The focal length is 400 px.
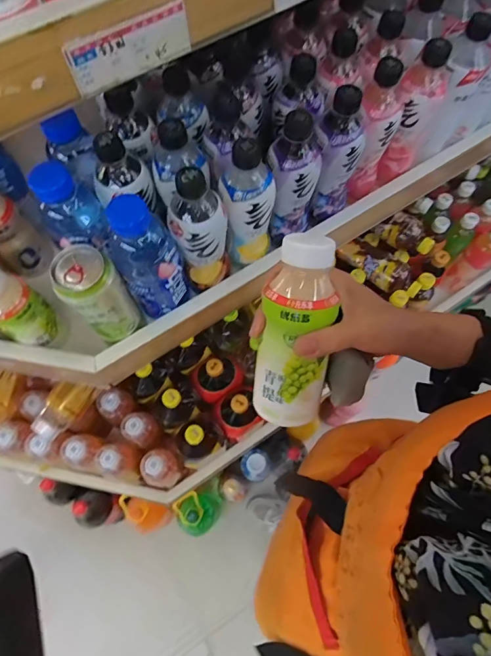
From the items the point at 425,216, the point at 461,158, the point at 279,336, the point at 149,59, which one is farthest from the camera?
the point at 425,216

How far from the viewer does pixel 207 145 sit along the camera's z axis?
0.47 metres

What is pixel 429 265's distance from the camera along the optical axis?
0.82 m

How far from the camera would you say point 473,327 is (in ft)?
1.16

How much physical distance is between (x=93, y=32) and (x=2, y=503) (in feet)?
4.92

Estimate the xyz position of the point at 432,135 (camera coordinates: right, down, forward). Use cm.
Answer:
(26.3, -27.1, 56.0)

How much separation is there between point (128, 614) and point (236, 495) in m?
0.56

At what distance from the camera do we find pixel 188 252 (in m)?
0.46

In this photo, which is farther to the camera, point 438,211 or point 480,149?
point 438,211

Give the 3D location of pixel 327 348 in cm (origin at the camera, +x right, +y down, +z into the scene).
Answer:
(6.2, 1.5, 30.1)

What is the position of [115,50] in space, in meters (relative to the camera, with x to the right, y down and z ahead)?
(-0.107, -0.228, 0.327)

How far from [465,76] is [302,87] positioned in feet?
0.68

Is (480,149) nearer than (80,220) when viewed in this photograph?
No

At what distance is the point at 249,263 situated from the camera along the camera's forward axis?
0.55 meters

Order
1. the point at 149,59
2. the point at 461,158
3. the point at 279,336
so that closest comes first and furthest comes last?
the point at 279,336
the point at 149,59
the point at 461,158

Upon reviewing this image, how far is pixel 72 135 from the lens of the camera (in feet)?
1.45

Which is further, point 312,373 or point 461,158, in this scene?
point 461,158

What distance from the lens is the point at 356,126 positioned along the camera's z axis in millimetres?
462

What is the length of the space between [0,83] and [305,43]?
0.39 m

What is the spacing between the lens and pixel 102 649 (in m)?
1.13

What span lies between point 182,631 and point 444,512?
1.36m

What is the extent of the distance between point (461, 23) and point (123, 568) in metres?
1.55

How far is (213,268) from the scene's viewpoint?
52.0 centimetres
